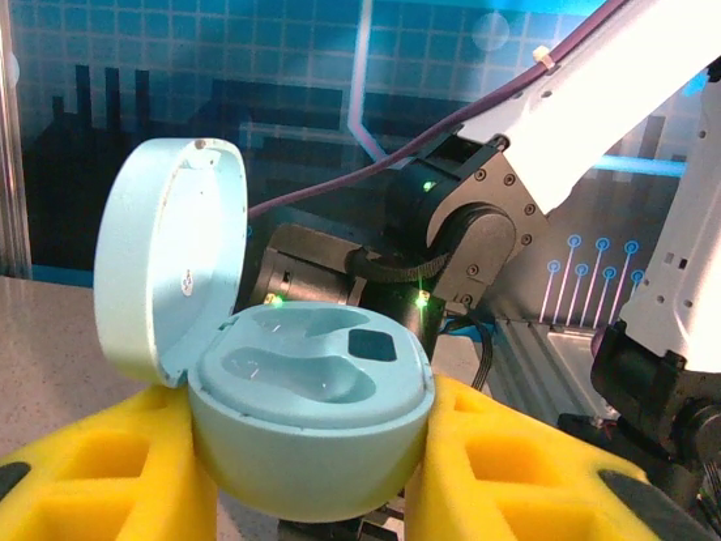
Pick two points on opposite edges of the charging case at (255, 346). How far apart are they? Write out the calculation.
True size ≈ 5.7 cm
Edge pixels: (110, 193), (394, 493)
Apparent size = sqrt((394 - 110)^2 + (493 - 193)^2) = 413 px
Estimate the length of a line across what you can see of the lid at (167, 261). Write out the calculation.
True size ≈ 3.6 cm
Edge pixels: (146, 381), (190, 140)
Apparent size = sqrt((190 - 146)^2 + (381 - 140)^2) = 245 px
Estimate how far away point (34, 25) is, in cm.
67.9
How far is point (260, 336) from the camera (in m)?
0.090
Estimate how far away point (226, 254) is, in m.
0.113
